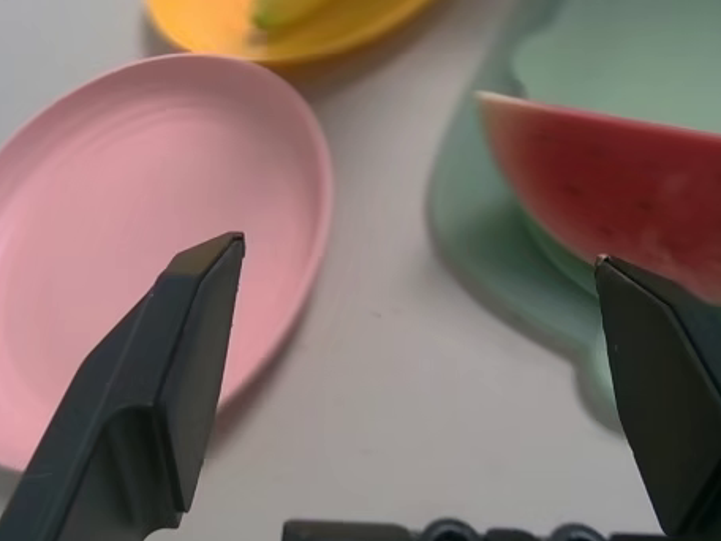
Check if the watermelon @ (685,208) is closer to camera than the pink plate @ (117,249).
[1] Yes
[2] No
[1] Yes
